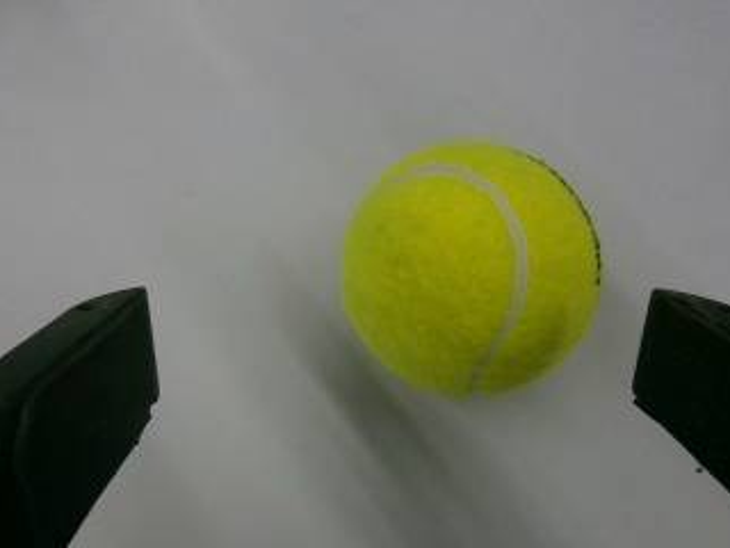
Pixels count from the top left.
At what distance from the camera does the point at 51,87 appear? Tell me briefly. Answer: About 18.9 cm.
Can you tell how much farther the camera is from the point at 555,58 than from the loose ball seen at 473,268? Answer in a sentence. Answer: Depth difference is 9.4 cm.
